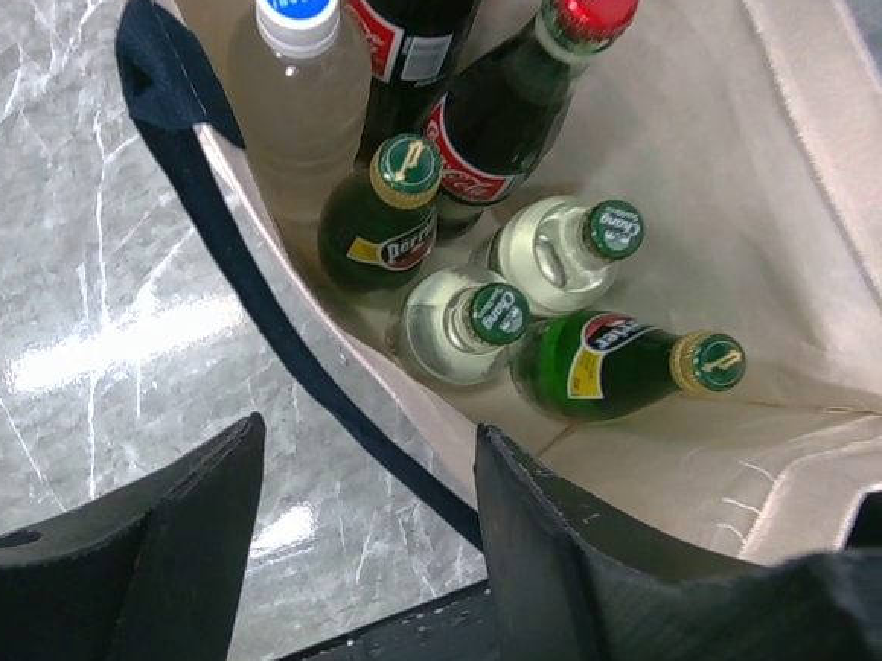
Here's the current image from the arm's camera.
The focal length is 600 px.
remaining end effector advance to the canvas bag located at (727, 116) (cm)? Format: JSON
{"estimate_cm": 15.2}
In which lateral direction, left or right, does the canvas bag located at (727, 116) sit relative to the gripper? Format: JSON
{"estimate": "right"}
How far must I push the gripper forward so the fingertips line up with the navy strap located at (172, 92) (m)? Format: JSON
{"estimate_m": 0.070}
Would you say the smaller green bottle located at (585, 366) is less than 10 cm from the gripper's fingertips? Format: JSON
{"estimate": false}
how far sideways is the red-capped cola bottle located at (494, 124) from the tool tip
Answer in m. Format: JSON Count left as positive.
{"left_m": -0.047}
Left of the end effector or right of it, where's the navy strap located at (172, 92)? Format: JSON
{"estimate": "left"}
